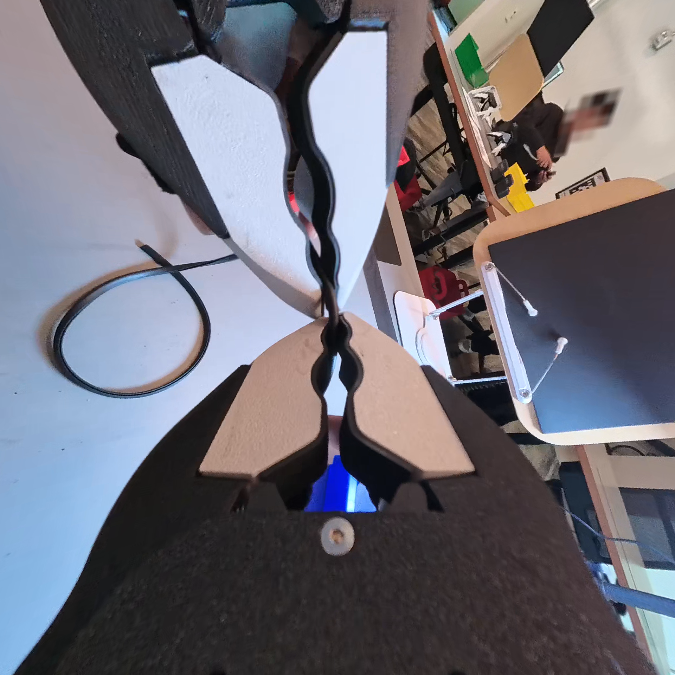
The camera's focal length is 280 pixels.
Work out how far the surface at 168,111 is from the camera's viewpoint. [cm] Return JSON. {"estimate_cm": 7.0}
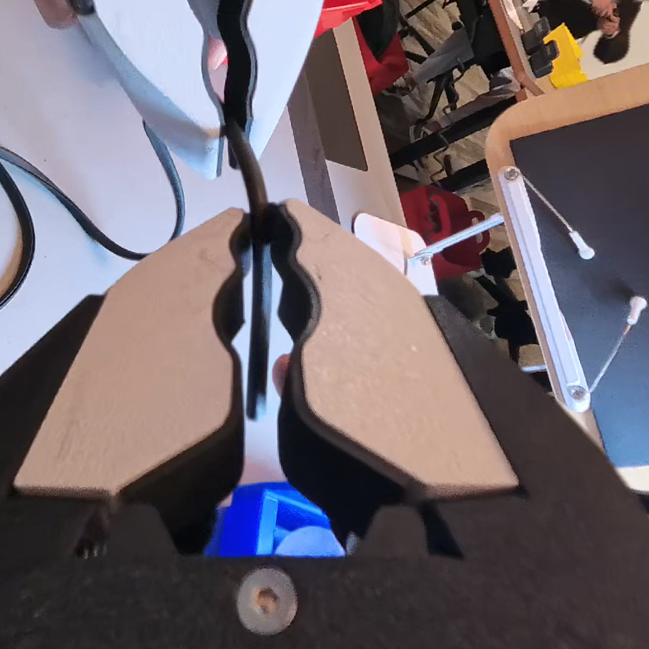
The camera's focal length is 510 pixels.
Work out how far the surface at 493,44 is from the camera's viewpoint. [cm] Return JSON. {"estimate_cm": 164.2}
